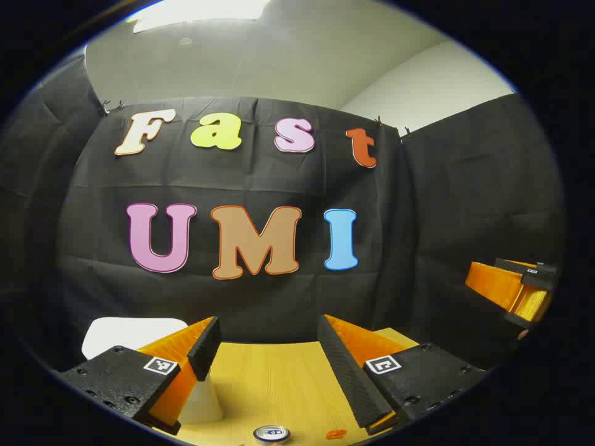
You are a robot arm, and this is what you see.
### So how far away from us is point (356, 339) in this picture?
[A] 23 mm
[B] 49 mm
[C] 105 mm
[C] 105 mm

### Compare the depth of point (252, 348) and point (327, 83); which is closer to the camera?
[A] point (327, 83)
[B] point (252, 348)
[B] point (252, 348)

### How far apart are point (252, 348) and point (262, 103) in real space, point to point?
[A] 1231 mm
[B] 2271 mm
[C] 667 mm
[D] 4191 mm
[A] 1231 mm

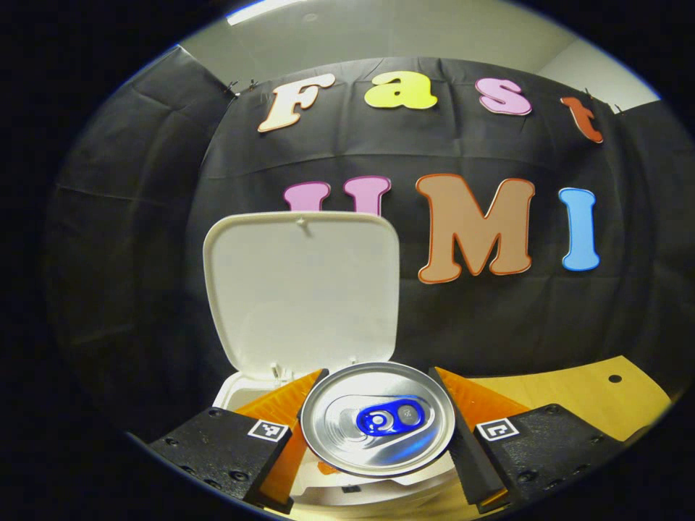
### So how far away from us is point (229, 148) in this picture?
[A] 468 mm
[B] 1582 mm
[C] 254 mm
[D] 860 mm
[D] 860 mm

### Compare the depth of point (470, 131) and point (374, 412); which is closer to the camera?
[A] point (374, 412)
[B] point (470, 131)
[A] point (374, 412)

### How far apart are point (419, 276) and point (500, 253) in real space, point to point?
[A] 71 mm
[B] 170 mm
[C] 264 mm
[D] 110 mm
[C] 264 mm

